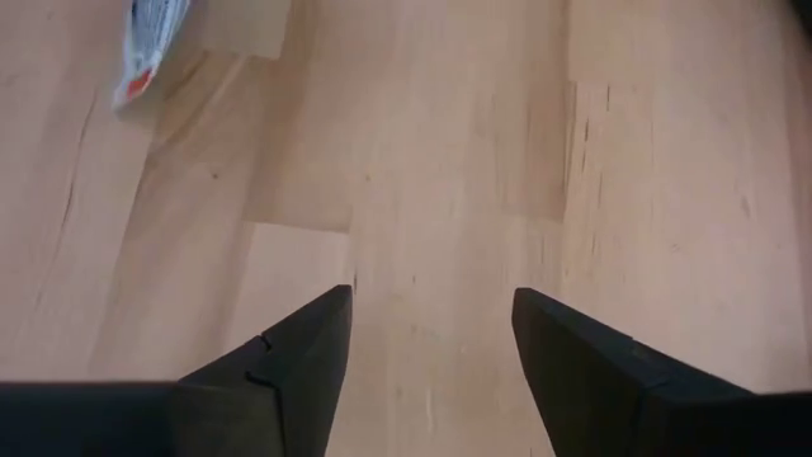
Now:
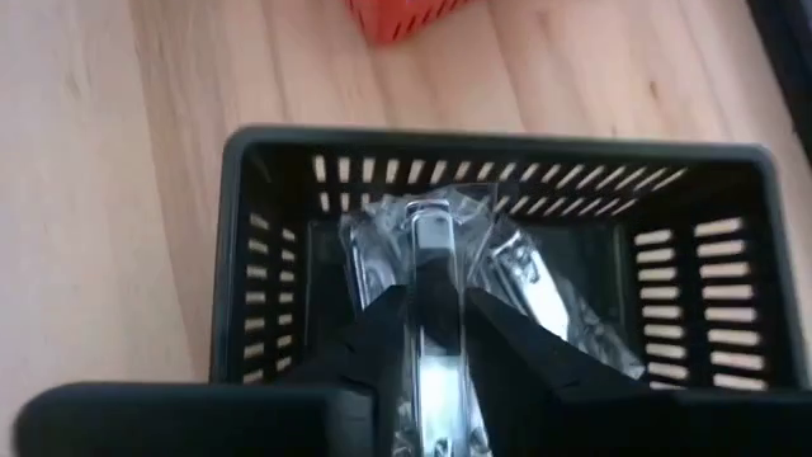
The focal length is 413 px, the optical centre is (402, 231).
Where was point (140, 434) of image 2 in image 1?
on the gripper
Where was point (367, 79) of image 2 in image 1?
out of view
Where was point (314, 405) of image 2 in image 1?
on the gripper
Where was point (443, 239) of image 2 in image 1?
out of view
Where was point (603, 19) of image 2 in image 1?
out of view
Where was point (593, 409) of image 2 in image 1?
on the gripper
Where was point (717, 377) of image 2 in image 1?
out of view
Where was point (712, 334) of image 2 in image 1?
out of view
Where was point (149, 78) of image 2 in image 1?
[807, 205]
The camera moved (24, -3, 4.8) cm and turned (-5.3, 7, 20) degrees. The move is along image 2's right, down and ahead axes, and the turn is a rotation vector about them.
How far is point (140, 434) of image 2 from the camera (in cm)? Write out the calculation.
In image 1: it moves with the camera, so can't triangulate
Depth by eye ≈ 3.4 cm
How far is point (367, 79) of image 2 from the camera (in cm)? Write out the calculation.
In image 1: out of view, so can't triangulate
Depth by eye ≈ 16.5 cm
